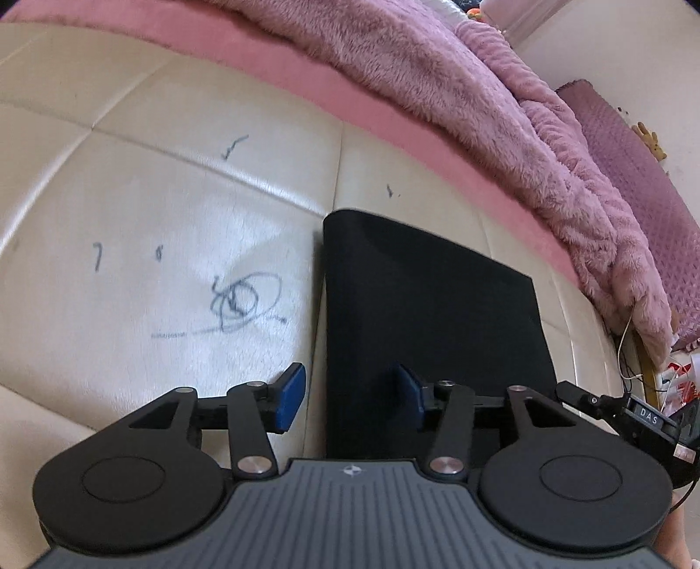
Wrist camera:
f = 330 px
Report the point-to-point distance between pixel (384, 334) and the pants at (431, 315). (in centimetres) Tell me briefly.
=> Pixel (384, 334) and the pants at (431, 315) sit about 5 centimeters from each other.
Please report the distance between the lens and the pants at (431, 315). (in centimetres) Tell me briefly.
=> From the lens, the pants at (431, 315) is about 22 centimeters away.
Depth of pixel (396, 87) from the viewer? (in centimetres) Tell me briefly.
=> In this image, the depth of pixel (396, 87) is roughly 35 centimeters.
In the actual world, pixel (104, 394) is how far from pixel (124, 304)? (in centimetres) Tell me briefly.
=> Going straight from pixel (104, 394) to pixel (124, 304) covers 5 centimeters.
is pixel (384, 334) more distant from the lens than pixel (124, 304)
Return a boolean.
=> true
